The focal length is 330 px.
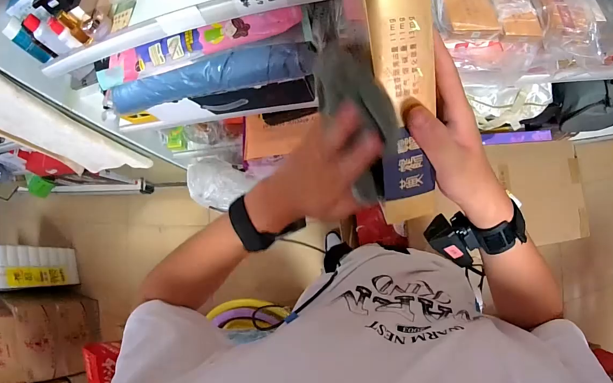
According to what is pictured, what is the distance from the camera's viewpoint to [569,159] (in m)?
0.937

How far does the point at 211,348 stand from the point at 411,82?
0.954 ft

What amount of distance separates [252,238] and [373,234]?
2.787ft

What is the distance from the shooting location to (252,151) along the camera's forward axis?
3.143 feet

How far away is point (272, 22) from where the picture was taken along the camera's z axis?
0.538 m

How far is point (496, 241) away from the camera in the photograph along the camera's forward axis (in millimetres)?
283

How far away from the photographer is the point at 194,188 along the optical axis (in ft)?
3.661

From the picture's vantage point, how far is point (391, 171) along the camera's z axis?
0.248 meters

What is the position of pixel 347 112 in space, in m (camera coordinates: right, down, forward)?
(0.027, -0.051, 0.213)

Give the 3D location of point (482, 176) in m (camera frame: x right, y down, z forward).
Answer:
(0.146, -0.009, 0.250)

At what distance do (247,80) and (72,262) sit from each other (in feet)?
6.484

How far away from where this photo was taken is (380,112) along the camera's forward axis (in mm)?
198

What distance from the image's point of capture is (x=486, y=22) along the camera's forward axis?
44.3 centimetres

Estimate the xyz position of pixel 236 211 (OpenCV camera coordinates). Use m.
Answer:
(-0.077, 0.023, 0.362)

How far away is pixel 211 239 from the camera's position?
0.354 meters

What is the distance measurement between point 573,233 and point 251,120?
112.8 centimetres

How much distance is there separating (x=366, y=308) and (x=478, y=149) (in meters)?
0.196

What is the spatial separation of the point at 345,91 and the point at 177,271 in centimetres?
28.0
